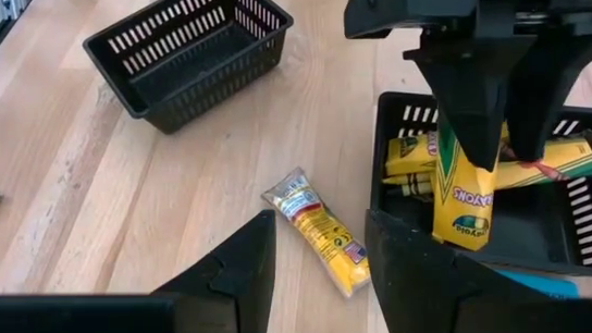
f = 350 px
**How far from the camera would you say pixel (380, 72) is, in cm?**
33.4 cm.

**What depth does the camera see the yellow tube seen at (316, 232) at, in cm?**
23.8 cm.

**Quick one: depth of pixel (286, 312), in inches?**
9.4 in.

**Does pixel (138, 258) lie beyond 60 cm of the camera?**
No.

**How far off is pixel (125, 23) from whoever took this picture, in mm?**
311 mm.

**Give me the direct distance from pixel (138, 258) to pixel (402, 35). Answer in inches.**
12.4 in.

